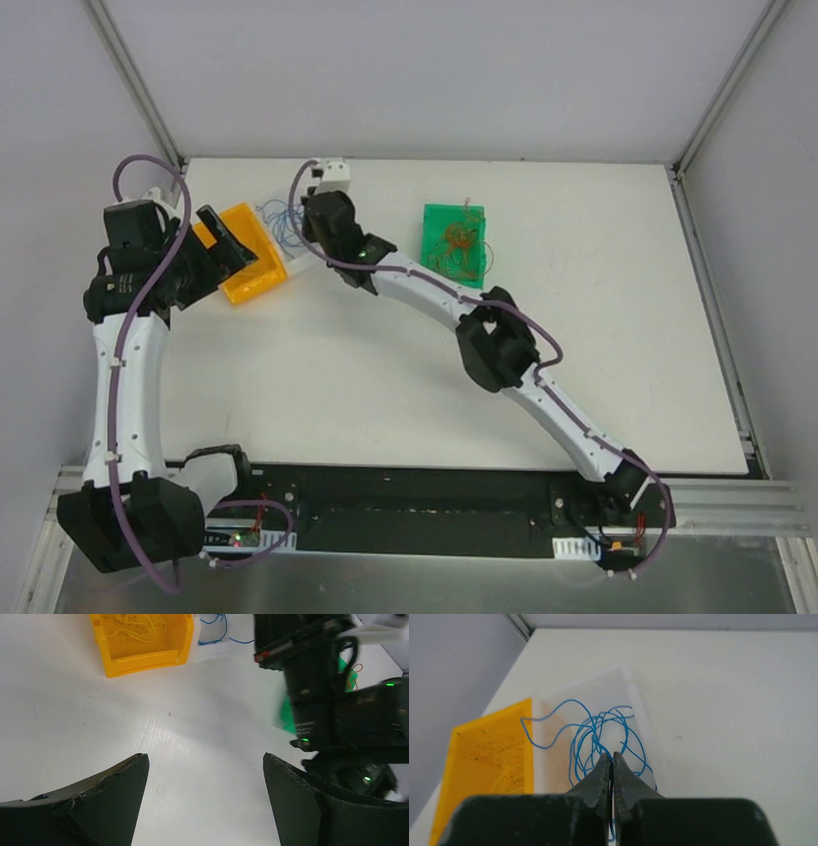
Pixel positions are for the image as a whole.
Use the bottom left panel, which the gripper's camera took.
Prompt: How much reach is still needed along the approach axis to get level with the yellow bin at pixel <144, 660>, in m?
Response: 0.178m.

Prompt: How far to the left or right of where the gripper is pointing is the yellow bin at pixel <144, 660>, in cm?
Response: Left: 8.6cm.

